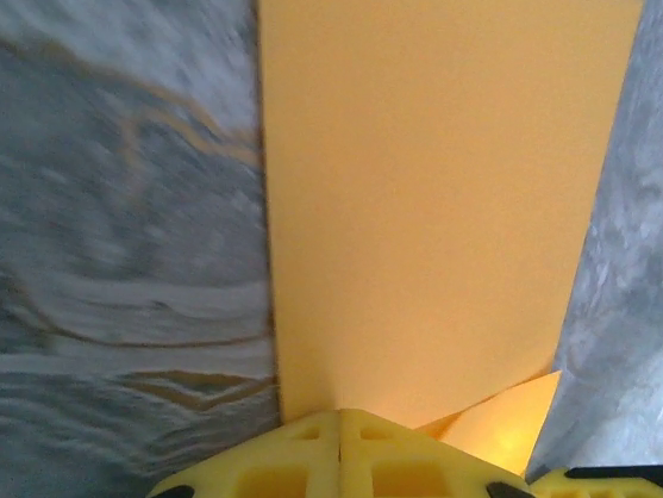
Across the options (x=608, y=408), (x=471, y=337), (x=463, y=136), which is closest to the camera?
(x=463, y=136)

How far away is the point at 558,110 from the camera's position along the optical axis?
4.46 inches

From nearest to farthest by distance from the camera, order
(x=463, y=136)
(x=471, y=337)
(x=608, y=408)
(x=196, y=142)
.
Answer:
(x=196, y=142) < (x=463, y=136) < (x=471, y=337) < (x=608, y=408)

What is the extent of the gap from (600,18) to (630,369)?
16.8 centimetres

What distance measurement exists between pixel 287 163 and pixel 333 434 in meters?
0.045

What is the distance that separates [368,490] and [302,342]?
2.9 centimetres

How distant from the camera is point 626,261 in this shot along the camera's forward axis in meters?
0.170

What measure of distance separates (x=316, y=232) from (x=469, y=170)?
4.0 cm

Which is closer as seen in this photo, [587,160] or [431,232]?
[431,232]

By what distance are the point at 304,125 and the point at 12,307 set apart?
46 millimetres

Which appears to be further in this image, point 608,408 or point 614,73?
point 608,408

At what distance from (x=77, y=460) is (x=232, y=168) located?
47mm

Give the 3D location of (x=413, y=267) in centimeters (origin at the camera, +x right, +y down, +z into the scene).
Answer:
(1.7, 0.4, 9.7)

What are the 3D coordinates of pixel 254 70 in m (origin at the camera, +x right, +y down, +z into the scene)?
(-0.011, -0.024, 0.064)

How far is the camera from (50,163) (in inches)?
2.08

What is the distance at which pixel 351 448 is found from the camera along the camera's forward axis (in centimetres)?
7.2

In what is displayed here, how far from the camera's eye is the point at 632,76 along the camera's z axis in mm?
131

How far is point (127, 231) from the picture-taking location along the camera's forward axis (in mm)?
60

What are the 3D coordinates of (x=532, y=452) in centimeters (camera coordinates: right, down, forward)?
(7.5, 7.5, 17.1)

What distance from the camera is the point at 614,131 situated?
13.4 cm

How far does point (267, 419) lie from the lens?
8.5cm

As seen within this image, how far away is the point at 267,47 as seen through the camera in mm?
65
